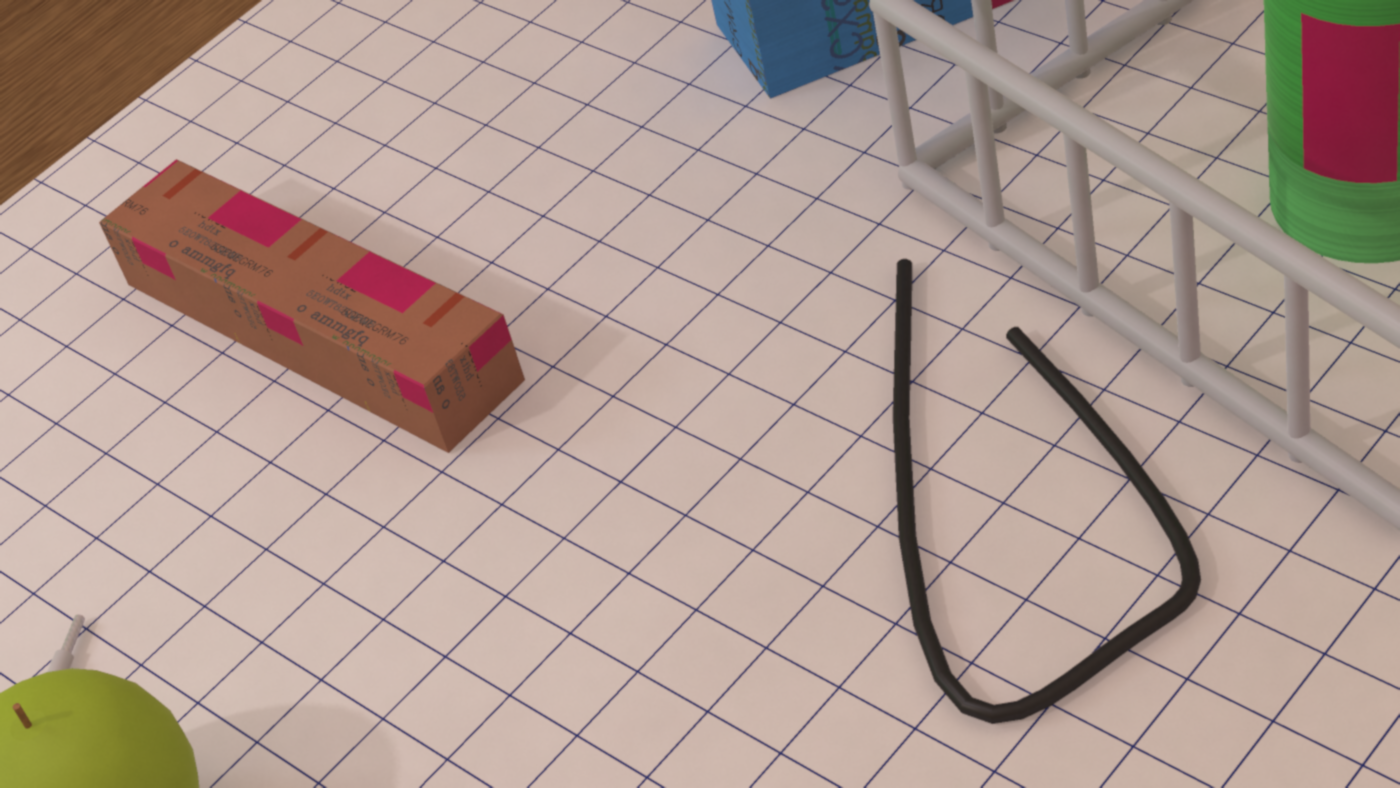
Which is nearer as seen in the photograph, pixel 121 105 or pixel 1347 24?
pixel 1347 24

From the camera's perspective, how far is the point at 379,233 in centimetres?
105.4

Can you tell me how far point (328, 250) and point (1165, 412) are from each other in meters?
0.332

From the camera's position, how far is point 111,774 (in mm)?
791

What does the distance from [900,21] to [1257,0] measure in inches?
7.93

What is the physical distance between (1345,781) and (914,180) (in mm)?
320

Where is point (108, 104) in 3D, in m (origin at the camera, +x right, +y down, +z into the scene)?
(-0.582, -0.285, 2.476)

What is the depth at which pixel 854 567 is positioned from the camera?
88.0 centimetres

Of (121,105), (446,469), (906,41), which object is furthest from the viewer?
(121,105)

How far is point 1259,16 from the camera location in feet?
3.438

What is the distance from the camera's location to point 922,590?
860 millimetres

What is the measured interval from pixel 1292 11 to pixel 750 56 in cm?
27.0

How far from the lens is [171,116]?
1138mm

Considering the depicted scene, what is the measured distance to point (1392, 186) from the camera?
2.983 feet

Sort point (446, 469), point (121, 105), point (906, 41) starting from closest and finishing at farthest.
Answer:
point (446, 469), point (906, 41), point (121, 105)

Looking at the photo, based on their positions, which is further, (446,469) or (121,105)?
(121,105)

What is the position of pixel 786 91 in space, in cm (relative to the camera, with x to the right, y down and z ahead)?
(3.7, -12.8, 106.8)

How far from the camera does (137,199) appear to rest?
1.038 meters

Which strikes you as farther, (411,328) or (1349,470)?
(411,328)

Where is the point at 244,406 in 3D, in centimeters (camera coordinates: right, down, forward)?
(-18.0, 0.5, 99.5)

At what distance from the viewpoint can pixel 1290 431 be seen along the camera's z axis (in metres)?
0.868

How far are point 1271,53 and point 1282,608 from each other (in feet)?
0.676

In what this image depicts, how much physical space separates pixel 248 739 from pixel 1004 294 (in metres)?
0.327
